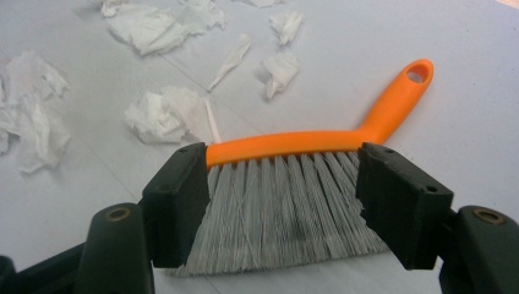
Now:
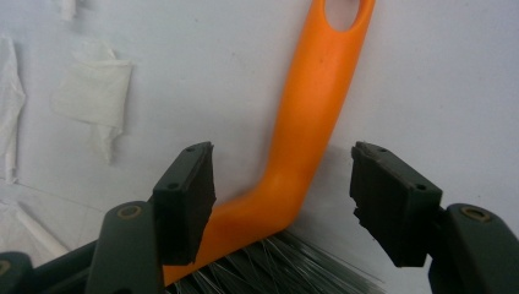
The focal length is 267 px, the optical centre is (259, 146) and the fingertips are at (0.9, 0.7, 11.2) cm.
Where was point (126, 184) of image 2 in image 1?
[270, 115]
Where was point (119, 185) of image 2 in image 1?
[265, 114]
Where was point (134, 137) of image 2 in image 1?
[286, 95]
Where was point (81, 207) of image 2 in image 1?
[236, 116]
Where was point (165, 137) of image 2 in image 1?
[303, 102]
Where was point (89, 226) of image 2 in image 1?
[237, 127]
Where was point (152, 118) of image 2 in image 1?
[299, 93]
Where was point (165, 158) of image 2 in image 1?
[298, 111]
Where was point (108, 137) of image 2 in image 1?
[275, 88]
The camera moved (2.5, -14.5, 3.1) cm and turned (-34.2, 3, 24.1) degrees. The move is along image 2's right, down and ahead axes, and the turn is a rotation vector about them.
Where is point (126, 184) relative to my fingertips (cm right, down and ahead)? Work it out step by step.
Same point in image 1: (270, 115)
Lens distortion: small
With the camera's turn undone = (270, 115) rotated by (34.2, -3, -24.1) degrees = (198, -78)
Disparity in y = -78 - 184 = -262 px
Pixels from centre = -78 - 146 = -224 px
Depth = (focal length · move down - pixels from centre · move ahead) / disparity = (267 · (-14.5) - (-224) · 3.1) / (-262) = (-3871.5 - (-694.4)) / (-262) = -3177.1 / (-262) = 12.1 cm
Right of the camera = (x - centre x) · depth / focal length = (126 - 259) · 12.1 / 267 = -6.0 cm
Down from the camera = (y - centre y) · depth / focal length = (184 - 146) · 12.1 / 267 = 1.7 cm
From the fingertips = (right, down, depth) - fingertips = (-6.0, 1.7, 12.1) - (0.9, 0.7, 11.2) = (-6.9, 1.0, 0.9) cm
Between the fingers? no
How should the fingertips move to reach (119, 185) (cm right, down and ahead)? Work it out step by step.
Same point in image 1: (265, 114)
Lens distortion: small
With the camera's turn undone = (265, 114) rotated by (34.2, -3, -24.1) degrees = (192, -76)
Disparity in y = -76 - 185 = -261 px
Pixels from centre = -76 - 146 = -222 px
Depth = (focal length · move down - pixels from centre · move ahead) / disparity = (267 · (-14.5) - (-222) · 3.1) / (-261) = (-3871.5 - (-688.2)) / (-261) = -3183.3 / (-261) = 12.2 cm
Right of the camera = (x - centre x) · depth / focal length = (119 - 259) · 12.2 / 267 = -6.4 cm
Down from the camera = (y - centre y) · depth / focal length = (185 - 146) · 12.2 / 267 = 1.8 cm
From the fingertips = (right, down, depth) - fingertips = (-6.4, 1.8, 12.2) - (0.9, 0.7, 11.2) = (-7.3, 1.1, 1.0) cm
Between the fingers? no
